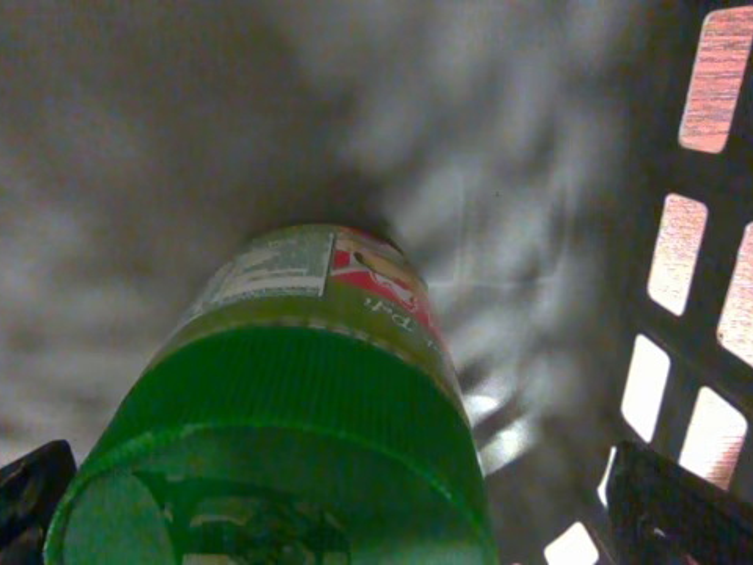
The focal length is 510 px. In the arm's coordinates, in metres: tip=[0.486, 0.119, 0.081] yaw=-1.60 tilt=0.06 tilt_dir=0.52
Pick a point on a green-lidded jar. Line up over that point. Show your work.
Green-lidded jar: pixel (281, 454)
Spot straight below the gripper: (355, 327)
Error right in the image: about -0.007 m
Error up in the image: about 0.024 m, ignoring height (the point only appears below the landing spot because of the viewpoint)
Image right, in the arm's axes = (cos(yaw), sin(yaw)) = (cos(-1.60), sin(-1.60)) = (-0.029, -1.000)
Image up, in the arm's axes = (-sin(yaw), cos(yaw)) = (1.000, -0.029)
Move = error right * image right + error up * image up = -0.007 * (-0.029, -1.000) + 0.024 * (1.000, -0.029) = (0.024, 0.006) m
New position = tip + move = (0.486, 0.119) + (0.024, 0.006) = (0.510, 0.125) m
Distance to move = sqrt(0.024^2 + 0.006^2) = 0.025 m
Lined up to begin with (within 0.02 m)? 0.025 >= 0.02, so no
